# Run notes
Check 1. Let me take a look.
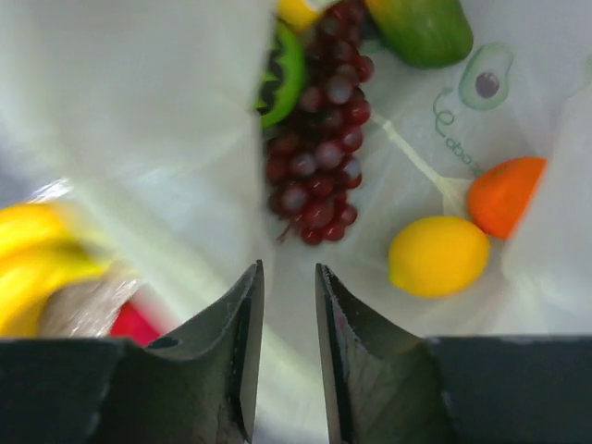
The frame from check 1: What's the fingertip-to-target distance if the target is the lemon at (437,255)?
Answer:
186 mm
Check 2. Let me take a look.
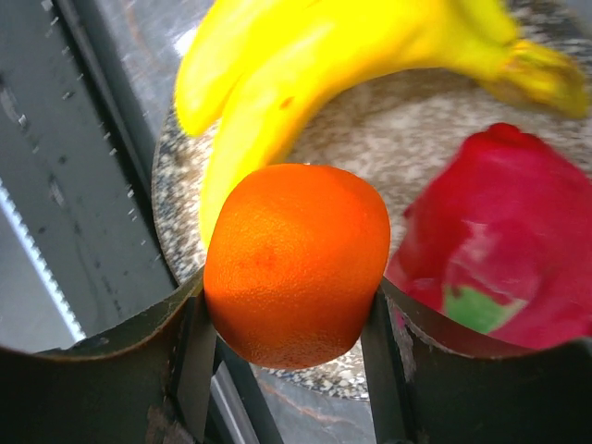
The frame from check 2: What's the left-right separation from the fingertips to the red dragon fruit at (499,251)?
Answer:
right: 76 mm
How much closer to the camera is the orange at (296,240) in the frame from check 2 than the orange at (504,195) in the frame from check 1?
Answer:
184 mm
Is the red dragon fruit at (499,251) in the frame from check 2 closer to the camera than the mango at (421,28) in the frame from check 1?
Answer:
yes
